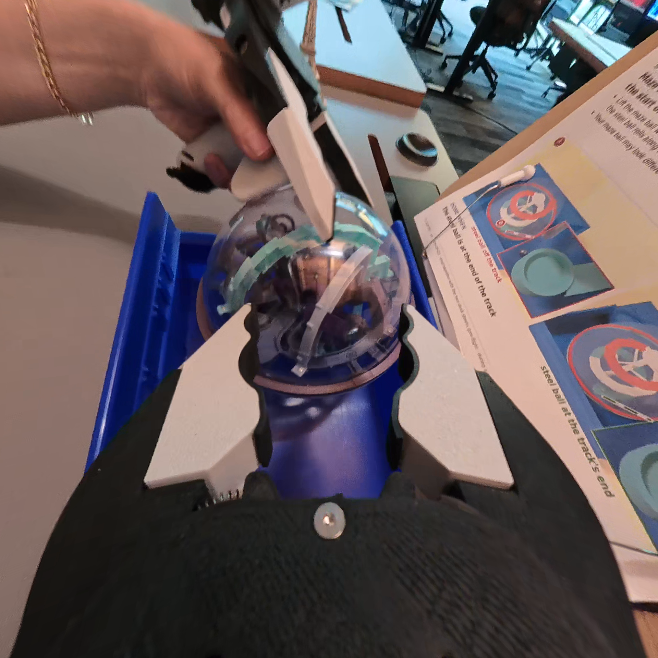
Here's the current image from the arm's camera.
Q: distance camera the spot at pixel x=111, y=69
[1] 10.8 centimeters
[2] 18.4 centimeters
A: [2] 18.4 centimeters
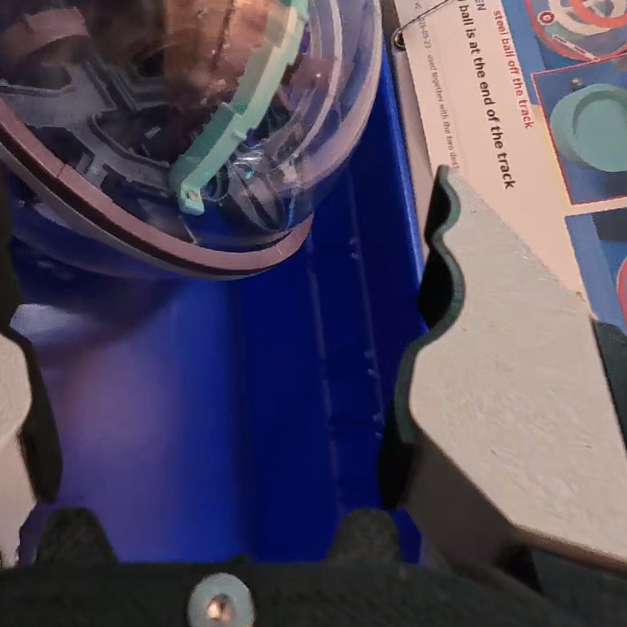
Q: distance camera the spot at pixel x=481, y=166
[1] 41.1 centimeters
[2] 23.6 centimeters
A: [2] 23.6 centimeters
